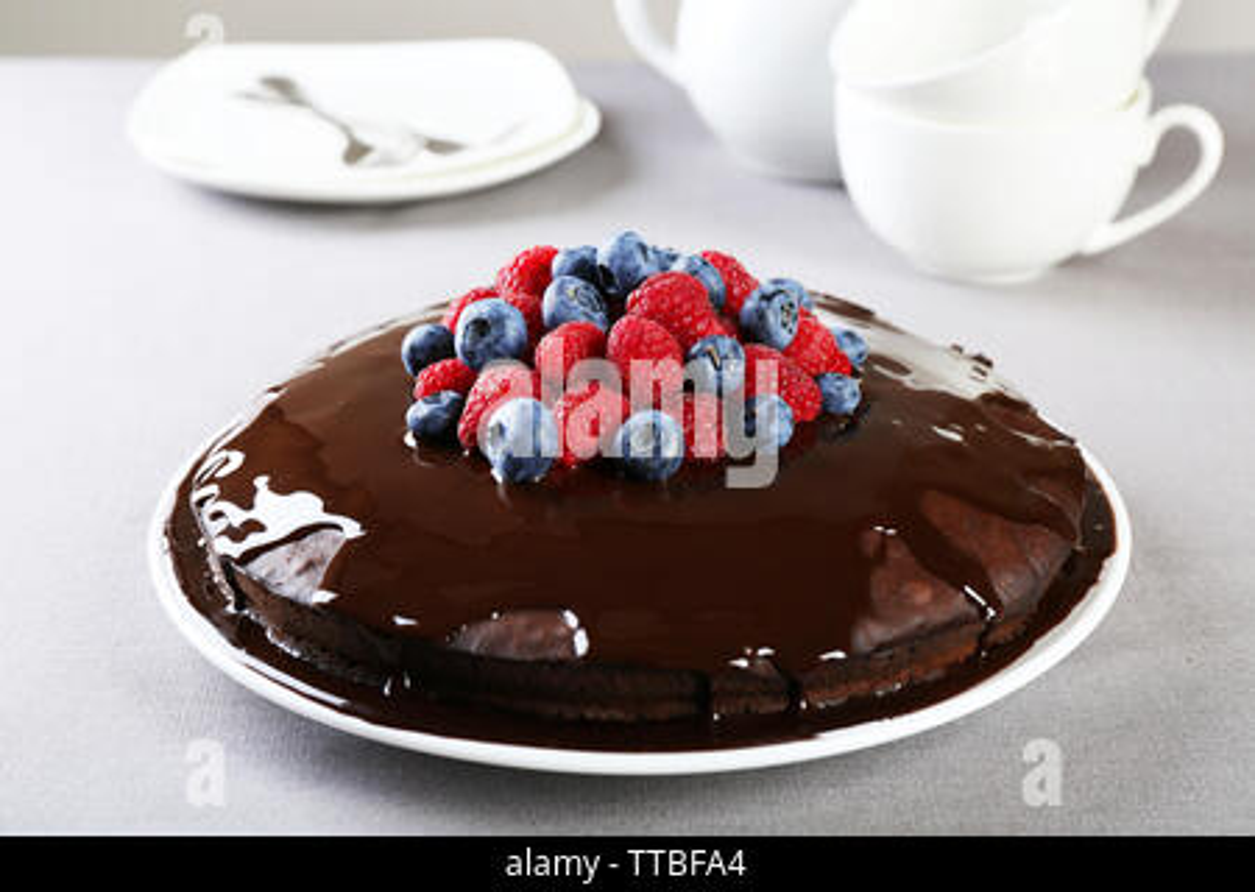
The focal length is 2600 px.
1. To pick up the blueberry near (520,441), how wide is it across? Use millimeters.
Best guess: 16 mm.
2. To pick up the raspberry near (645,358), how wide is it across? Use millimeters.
Best guess: 19 mm.
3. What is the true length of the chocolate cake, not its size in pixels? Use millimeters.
Roughly 191 mm.
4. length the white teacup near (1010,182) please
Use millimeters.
That's around 110 mm.
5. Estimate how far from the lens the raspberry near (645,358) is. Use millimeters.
579 mm.
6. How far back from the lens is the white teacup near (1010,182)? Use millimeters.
The white teacup near (1010,182) sits about 771 mm away.
